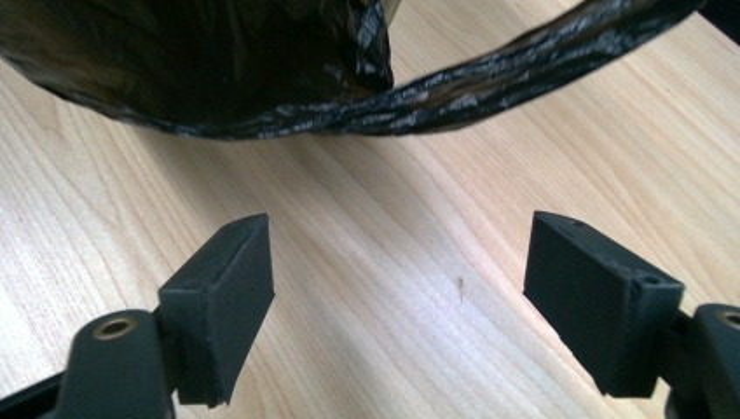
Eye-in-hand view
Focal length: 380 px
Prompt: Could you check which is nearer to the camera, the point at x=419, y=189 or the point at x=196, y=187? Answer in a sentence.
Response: Of the point at x=419, y=189 and the point at x=196, y=187, the one in front from the camera's view is the point at x=196, y=187.

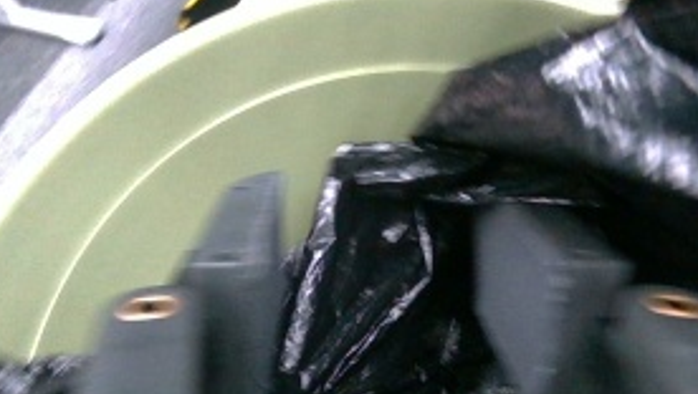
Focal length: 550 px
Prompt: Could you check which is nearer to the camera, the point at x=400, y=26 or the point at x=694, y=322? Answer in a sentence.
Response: Of the point at x=400, y=26 and the point at x=694, y=322, the one in front from the camera's view is the point at x=694, y=322.

